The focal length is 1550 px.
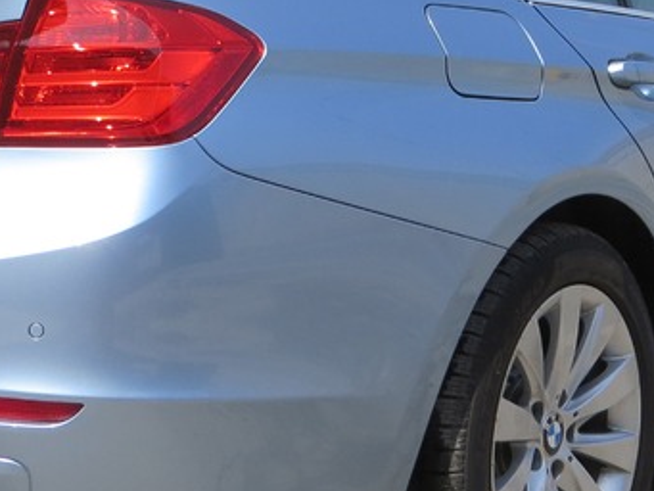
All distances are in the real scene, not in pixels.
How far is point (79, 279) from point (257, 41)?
451 mm

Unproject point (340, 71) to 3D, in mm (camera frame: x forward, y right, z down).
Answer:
(2383, 20, -269)

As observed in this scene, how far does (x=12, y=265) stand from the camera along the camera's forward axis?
215 centimetres

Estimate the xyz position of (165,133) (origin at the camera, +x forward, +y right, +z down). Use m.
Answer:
(2.18, -0.23, -0.16)

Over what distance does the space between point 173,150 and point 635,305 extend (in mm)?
1147

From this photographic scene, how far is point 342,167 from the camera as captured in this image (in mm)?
2335

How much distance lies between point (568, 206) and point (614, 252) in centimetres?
14

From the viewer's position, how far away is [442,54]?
2563mm

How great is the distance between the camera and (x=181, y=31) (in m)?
2.23

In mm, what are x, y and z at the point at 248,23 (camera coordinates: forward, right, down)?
(2284, -117, -329)

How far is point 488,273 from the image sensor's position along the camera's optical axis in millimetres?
2565

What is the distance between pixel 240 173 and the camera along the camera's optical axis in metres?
2.21

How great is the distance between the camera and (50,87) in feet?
7.22

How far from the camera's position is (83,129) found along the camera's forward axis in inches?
86.1

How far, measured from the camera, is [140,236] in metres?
2.13
